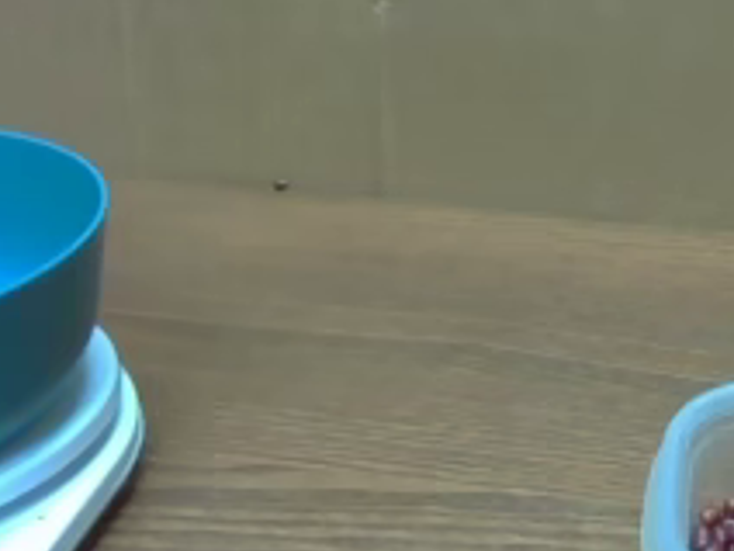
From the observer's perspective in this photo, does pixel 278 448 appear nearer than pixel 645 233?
Yes

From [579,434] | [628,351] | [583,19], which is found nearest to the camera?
[579,434]

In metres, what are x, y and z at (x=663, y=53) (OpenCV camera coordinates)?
(0.153, -0.116, 0.569)

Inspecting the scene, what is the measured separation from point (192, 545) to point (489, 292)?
0.206 meters

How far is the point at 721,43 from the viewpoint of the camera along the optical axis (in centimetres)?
55.6

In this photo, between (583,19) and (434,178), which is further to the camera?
(434,178)

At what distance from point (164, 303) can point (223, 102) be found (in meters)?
0.154

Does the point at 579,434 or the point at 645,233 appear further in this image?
the point at 645,233

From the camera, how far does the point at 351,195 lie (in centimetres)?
66.2

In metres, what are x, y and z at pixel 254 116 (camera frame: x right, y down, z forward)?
(-0.059, -0.090, 0.663)

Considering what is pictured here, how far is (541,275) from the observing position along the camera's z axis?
56.7 centimetres

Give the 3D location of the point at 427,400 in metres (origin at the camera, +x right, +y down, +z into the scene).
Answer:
(0.026, 0.051, 0.471)

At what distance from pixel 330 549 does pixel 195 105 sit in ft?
1.133

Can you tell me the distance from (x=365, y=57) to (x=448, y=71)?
0.046 m

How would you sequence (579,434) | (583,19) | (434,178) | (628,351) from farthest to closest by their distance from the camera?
(434,178) → (583,19) → (628,351) → (579,434)

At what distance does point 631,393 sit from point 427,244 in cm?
17.1

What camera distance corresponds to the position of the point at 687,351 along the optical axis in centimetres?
49.3

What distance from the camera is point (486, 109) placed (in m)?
0.615

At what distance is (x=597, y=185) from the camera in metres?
0.614

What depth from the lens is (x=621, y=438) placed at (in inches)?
17.18

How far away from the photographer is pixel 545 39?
587 mm

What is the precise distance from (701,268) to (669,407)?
0.133 metres

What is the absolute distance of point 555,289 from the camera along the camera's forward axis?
0.551 m
